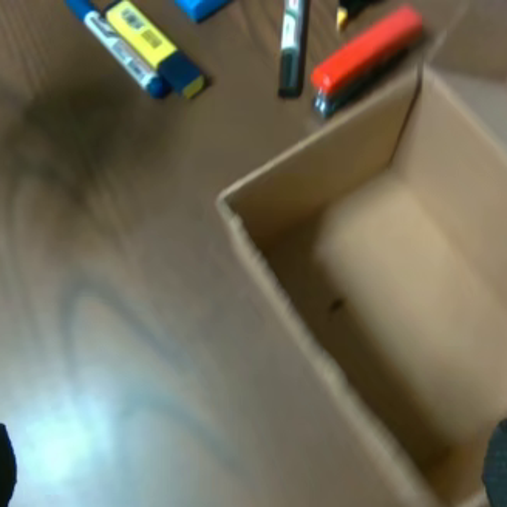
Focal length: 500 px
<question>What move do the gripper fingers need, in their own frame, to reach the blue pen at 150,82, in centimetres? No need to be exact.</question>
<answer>Left by 8 centimeters / up by 5 centimeters / forward by 35 centimeters.</answer>
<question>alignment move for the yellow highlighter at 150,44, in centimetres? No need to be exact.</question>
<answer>Left by 8 centimeters / up by 7 centimeters.</answer>
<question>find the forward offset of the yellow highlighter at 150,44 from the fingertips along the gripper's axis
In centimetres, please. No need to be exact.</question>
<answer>37 centimeters.</answer>
